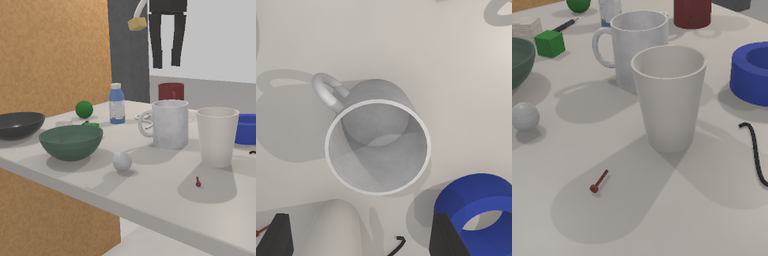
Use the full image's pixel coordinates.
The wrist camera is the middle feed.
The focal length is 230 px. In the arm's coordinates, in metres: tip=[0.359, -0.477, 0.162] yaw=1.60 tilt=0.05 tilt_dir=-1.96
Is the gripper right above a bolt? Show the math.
Bolt: at (257, 232)
Spot straight below the gripper: (367, 114)
Gap right in the image ~ -0.161 m
Gap up in the image ~ -0.185 m
Image right, in the arm's axes = (cos(yaw), sin(yaw)) = (cos(1.60), sin(1.60)) = (-0.029, 1.000)
Image up, in the arm's axes = (-sin(yaw), cos(yaw)) = (-1.000, -0.029)
Move = gap right * image right + gap up * image up = -0.161 * (-0.029, 1.000) + (-0.185) * (-1.000, -0.029) = (0.190, -0.156) m
Goal = tip + move = (0.359, -0.477) + (0.190, -0.156) = (0.549, -0.633) m
Distance to move = sqrt(0.190**2 + (-0.156)**2) = 0.246 m
Lined up (within 0.02 m)? 0.246 >= 0.02, so no
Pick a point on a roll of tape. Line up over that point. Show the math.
Roll of tape: at (484, 198)
Spot straight below the gripper: (367, 114)
Gap right in the image ~ 0.134 m
Gap up in the image ~ -0.083 m
Image right, in the arm's axes = (cos(yaw), sin(yaw)) = (cos(1.60), sin(1.60)) = (-0.029, 1.000)
Image up, in the arm's axes = (-sin(yaw), cos(yaw)) = (-1.000, -0.029)
Move = gap right * image right + gap up * image up = 0.134 * (-0.029, 1.000) + (-0.083) * (-1.000, -0.029) = (0.079, 0.136) m
Goal = tip + move = (0.359, -0.477) + (0.079, 0.136) = (0.438, -0.341) m
Distance to move = sqrt(0.079**2 + 0.136**2) = 0.157 m
Lined up before the move (within 0.02 m)? 0.157 >= 0.02, so no
